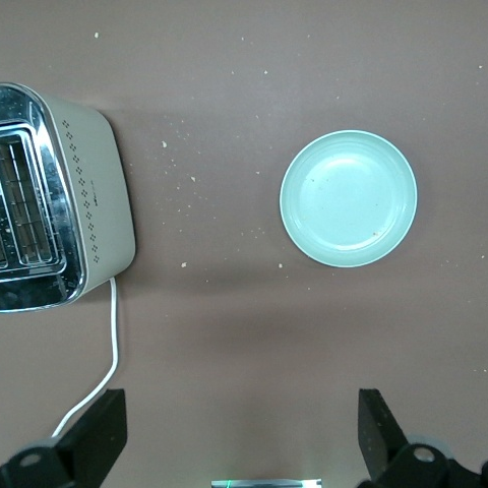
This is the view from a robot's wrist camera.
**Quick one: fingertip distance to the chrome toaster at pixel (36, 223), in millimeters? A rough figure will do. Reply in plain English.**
Measured at the fingertips, my distance to the chrome toaster is 399 mm.

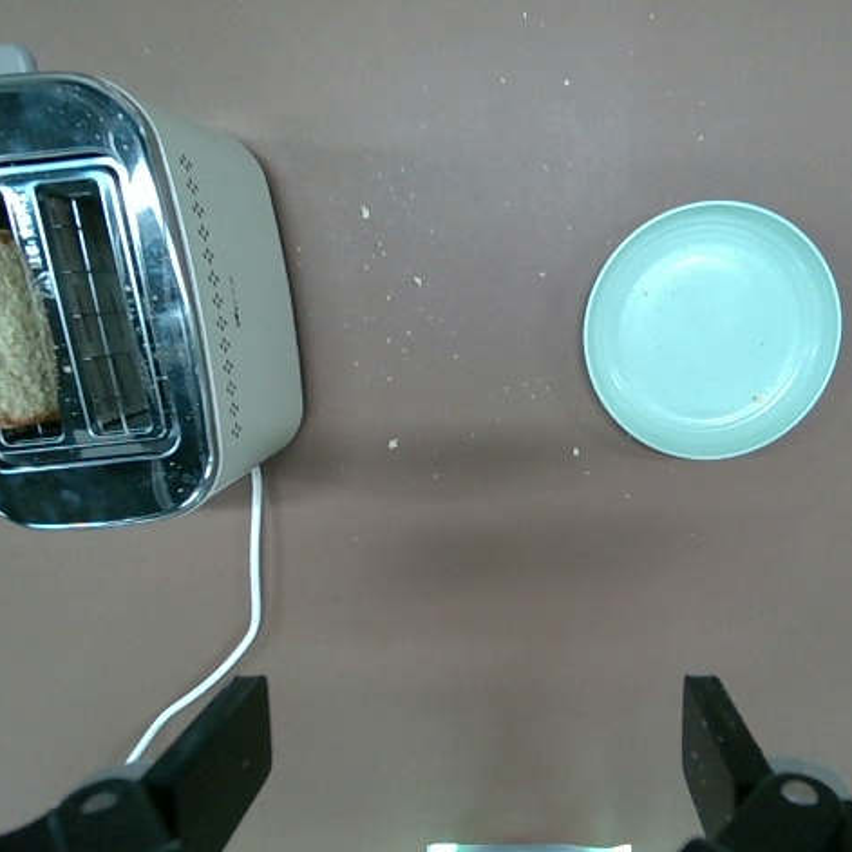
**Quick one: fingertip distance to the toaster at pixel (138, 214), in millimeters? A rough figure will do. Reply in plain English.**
Measured at the fingertips, my distance to the toaster is 333 mm.

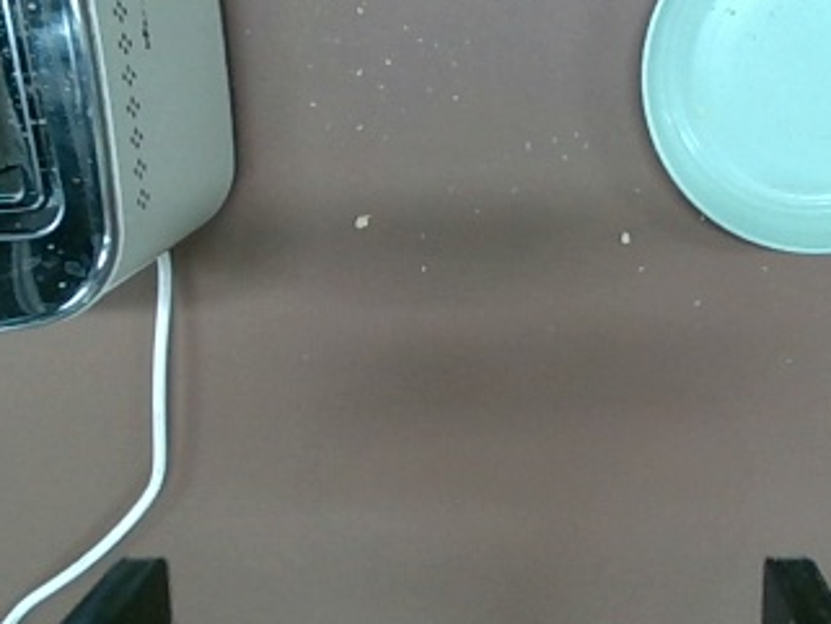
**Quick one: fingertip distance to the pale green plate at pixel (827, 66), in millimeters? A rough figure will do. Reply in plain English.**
Measured at the fingertips, my distance to the pale green plate is 446 mm.

